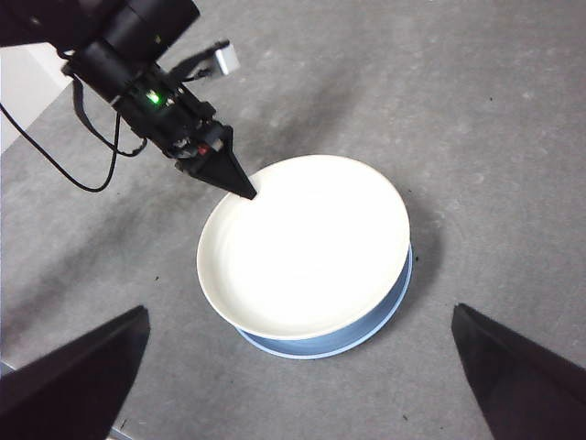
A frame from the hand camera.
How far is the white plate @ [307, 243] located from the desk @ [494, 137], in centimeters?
approx 25.2 cm
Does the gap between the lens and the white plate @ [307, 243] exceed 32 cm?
Yep.
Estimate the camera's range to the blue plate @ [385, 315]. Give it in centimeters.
Looks like 36.0 cm.
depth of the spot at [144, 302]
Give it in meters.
Roughly 0.476 m from the viewpoint.
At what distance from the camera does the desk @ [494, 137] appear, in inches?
Roughly 18.7 in from the viewpoint.
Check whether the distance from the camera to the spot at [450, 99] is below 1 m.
Yep.
